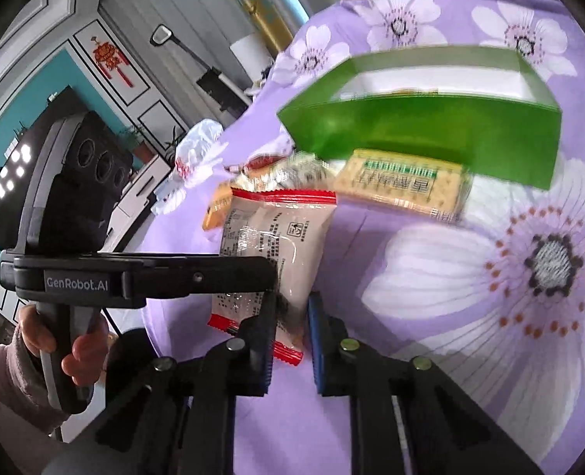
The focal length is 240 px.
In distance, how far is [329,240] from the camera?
0.592 feet

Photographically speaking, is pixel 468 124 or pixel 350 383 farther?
pixel 468 124

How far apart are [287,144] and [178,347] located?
0.29m

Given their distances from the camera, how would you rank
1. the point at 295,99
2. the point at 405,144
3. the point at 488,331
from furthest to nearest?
1. the point at 295,99
2. the point at 405,144
3. the point at 488,331

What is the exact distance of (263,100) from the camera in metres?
0.55

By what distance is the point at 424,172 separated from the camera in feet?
0.50

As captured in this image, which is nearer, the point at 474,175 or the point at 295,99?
the point at 474,175

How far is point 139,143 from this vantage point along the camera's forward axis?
178.4cm

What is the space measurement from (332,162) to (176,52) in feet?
6.45

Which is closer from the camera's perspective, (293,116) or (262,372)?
(262,372)

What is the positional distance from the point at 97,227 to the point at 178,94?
2319 mm

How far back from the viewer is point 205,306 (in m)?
0.20

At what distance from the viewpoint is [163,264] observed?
8.6 cm

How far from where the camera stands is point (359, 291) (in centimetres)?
14.1

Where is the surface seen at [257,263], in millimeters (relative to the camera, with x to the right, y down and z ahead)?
(-18, 13, 117)

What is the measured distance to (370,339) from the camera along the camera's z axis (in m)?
0.12

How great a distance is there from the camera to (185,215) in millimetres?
345

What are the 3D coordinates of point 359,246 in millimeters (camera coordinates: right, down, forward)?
(47, 7, 163)

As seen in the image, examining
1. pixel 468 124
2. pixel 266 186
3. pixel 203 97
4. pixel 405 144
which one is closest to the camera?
pixel 468 124

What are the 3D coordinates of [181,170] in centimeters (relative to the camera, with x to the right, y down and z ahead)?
(-43.4, -26.1, 83.0)

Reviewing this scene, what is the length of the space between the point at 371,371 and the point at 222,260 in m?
0.08

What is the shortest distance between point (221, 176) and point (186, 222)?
0.10m

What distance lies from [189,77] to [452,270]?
214.8cm
